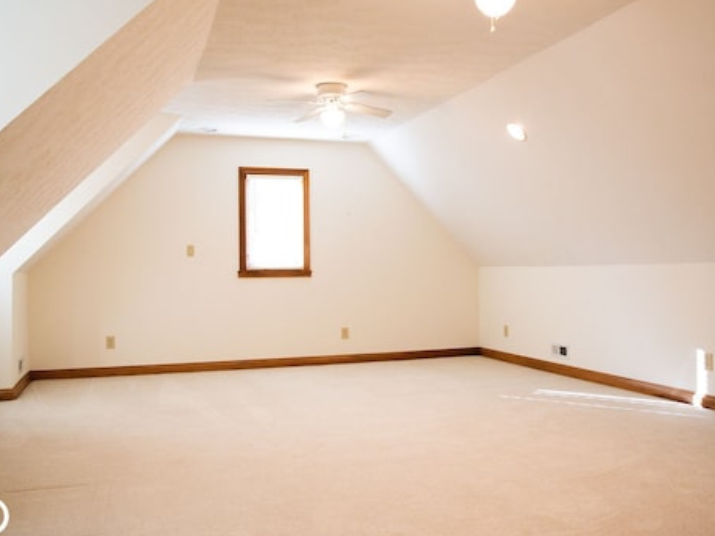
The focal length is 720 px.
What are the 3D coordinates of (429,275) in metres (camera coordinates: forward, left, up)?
(7.94, -0.80, -0.08)

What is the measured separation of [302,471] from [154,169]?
4.39 metres

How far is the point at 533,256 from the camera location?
6.75 meters

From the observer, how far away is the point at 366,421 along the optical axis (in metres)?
4.67

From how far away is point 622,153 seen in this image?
4602 mm

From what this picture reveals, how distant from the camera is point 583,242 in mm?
5831

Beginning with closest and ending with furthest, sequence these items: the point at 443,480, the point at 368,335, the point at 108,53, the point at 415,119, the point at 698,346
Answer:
the point at 108,53 < the point at 443,480 < the point at 698,346 < the point at 415,119 < the point at 368,335

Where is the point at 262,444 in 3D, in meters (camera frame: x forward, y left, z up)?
(4.11, 0.54, -1.00)

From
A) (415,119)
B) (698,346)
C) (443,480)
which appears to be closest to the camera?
(443,480)

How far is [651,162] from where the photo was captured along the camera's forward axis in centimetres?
446

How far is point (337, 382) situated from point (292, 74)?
108 inches

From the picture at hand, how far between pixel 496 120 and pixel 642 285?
1.70 meters

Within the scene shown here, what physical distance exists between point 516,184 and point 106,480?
12.9ft

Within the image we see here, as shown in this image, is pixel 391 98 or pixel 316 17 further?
pixel 391 98

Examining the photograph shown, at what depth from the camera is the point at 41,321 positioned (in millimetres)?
6757

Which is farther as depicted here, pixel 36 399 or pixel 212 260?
pixel 212 260

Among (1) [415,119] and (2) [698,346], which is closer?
(2) [698,346]

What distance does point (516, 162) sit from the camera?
5680mm

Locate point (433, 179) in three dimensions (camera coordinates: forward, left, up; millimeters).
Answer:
(7102, -764, 880)

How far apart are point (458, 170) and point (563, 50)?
2.33 metres

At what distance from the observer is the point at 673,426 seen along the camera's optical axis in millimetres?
4305

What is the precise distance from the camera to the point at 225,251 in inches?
286

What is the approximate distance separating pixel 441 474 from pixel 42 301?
4.76 meters
